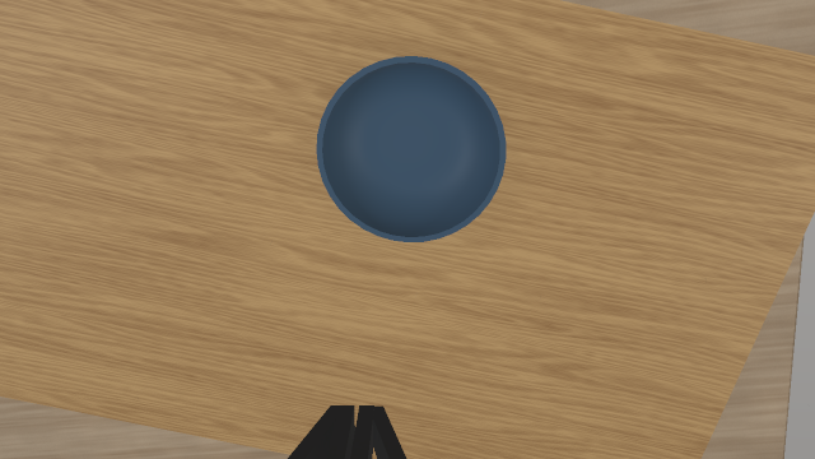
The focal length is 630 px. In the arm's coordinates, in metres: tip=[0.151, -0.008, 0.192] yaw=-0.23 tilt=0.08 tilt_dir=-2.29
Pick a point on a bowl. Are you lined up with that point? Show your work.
Bowl: pixel (411, 149)
Going straight down, the gripper lands at: (414, 136)
Gap right in the image ≈ -0.001 m
Gap up in the image ≈ -0.007 m
Image right, in the arm's axes = (cos(yaw), sin(yaw)) = (cos(-0.23), sin(-0.23)) = (0.974, -0.228)
Image up, in the arm's axes = (-sin(yaw), cos(yaw)) = (0.228, 0.974)
Move = gap right × image right + gap up × image up = -0.001 × (0.974, -0.228) + (-0.007) × (0.228, 0.974) = (-0.003, -0.007) m
Goal = tip + move = (0.151, -0.008) + (-0.003, -0.007) = (0.148, -0.015) m
Distance to move = √((-0.003)² + (-0.007)²) = 0.008 m
Lined up (within 0.02 m)? 0.008 < 0.02, so yes
